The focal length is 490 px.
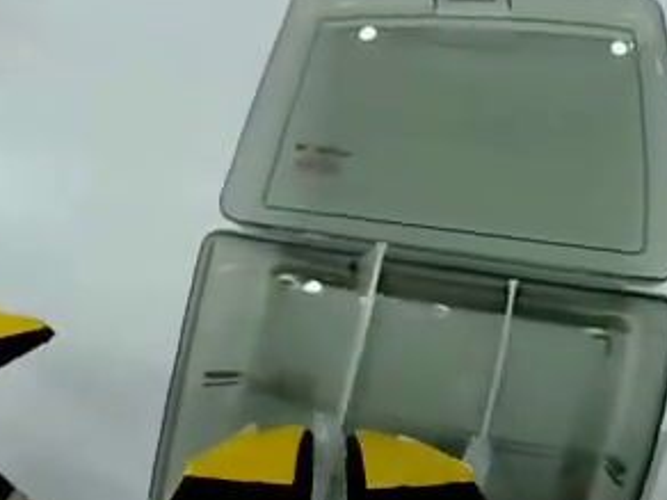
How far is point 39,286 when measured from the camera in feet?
0.89

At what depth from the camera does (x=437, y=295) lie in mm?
183

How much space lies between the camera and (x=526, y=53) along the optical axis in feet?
0.56

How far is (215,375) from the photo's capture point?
18.4cm

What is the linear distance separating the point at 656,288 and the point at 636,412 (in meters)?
0.06

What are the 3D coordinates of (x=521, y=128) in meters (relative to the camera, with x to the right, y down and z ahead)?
(0.070, -0.044, 0.165)

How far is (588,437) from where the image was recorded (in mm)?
152

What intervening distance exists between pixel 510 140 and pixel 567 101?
28 millimetres

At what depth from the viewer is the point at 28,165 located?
30.4cm

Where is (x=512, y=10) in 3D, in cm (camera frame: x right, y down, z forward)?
(7.5, -9.8, 17.2)

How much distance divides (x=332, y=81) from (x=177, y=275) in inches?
4.73

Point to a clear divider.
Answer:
(357, 341)

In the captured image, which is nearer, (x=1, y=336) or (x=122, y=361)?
(x=1, y=336)

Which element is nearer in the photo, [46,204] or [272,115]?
[272,115]

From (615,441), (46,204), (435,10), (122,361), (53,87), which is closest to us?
(615,441)

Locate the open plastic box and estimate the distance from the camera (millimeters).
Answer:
(186, 389), 168 millimeters

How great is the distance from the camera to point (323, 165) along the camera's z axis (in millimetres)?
184

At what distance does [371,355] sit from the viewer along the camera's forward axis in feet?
0.62
